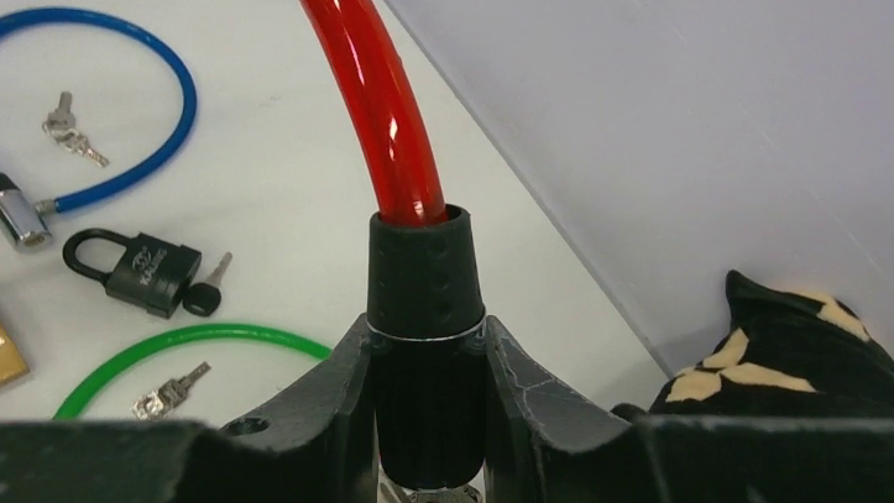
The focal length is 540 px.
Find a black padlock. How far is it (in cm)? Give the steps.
Pixel: (147, 281)
Endpoints: (71, 238), (187, 288)
Span in the image = √((187 - 71)² + (288 - 238)²) = 126 px
Real span ≈ 9.2 cm
Depth = focal length · real span / span in the image = 540 · 9.2 / 126 = 39.4 cm
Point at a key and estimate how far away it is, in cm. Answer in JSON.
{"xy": [203, 298], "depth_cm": 41.9}
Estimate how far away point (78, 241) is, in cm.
39.5
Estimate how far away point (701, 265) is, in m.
0.59
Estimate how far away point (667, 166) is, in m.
0.58
